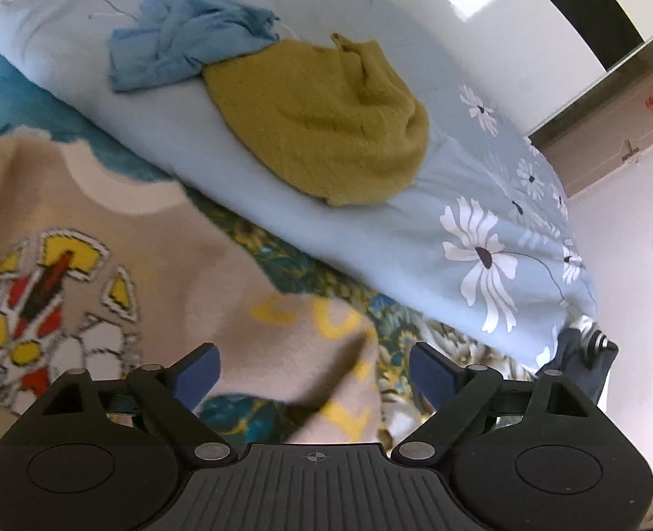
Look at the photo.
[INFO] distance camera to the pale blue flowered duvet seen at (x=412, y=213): 0.468 meters
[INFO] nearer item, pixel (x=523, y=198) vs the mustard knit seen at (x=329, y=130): the mustard knit seen at (x=329, y=130)
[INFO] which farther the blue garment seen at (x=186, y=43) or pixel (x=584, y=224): pixel (x=584, y=224)
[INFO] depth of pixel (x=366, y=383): 0.304 meters
